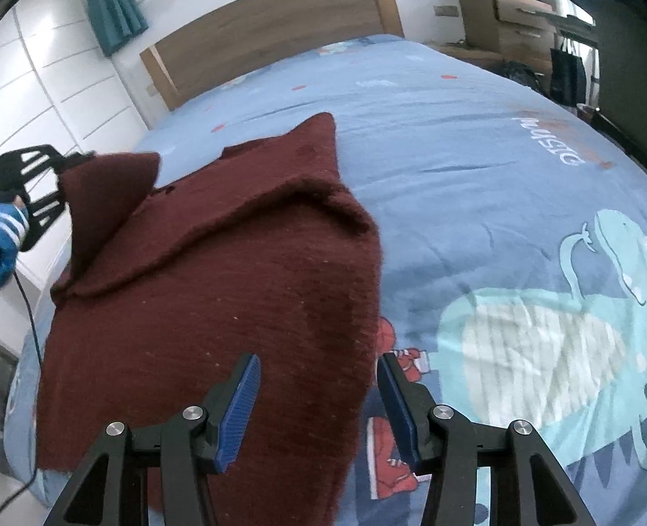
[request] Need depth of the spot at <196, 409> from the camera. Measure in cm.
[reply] 7.0cm.
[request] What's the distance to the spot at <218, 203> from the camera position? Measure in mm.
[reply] 276mm.
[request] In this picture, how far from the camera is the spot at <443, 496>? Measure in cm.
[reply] 4.0cm.
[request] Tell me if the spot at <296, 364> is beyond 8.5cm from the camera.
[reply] Yes.
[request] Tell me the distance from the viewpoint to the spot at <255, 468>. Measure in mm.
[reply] 120mm.
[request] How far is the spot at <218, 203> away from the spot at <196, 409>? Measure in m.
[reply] 0.243m.
